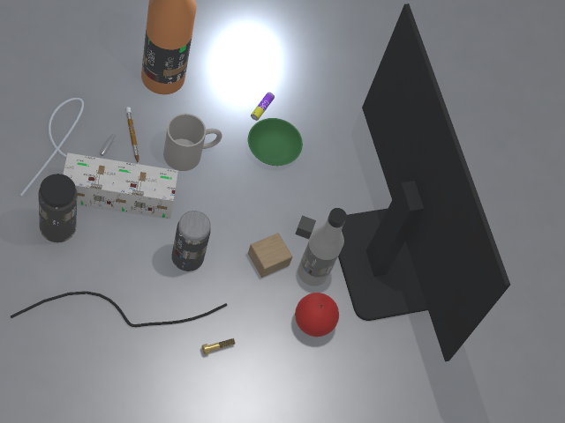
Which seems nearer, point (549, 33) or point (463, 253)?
point (463, 253)

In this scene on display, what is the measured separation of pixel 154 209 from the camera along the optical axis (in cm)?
223.8

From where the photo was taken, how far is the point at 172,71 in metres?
2.326

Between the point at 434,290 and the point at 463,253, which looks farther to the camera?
the point at 434,290

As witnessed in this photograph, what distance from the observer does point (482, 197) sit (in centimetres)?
240.2

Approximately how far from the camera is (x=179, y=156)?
7.451 feet

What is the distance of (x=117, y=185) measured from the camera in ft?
7.213

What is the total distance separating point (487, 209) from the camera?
239.2cm

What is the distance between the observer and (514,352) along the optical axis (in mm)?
2254

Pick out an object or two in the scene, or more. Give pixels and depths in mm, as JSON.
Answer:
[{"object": "battery", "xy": [262, 106], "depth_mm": 2396}, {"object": "jar", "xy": [57, 208], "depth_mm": 2088}]

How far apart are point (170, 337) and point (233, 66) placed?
611 mm

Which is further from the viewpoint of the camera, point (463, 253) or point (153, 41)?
point (153, 41)

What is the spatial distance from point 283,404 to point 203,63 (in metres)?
0.735

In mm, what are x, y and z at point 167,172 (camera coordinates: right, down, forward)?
(-214, -73, 2228)

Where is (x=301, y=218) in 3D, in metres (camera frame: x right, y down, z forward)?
(0.036, 0.013, 2.280)

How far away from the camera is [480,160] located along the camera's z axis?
8.015ft

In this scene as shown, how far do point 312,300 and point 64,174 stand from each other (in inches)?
20.04

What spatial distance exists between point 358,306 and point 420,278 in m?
0.172
